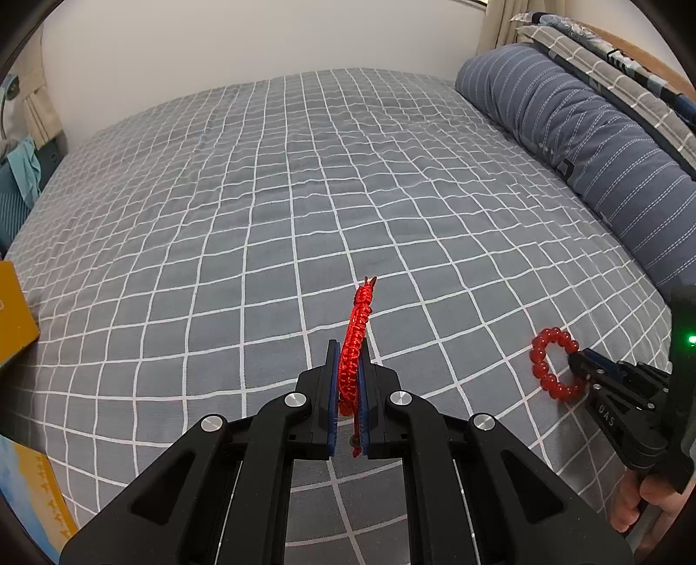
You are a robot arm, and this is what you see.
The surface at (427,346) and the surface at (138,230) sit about 0.380m from each other.
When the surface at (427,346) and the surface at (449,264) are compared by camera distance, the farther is the surface at (449,264).
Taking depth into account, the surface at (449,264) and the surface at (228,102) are 0.709m apart.
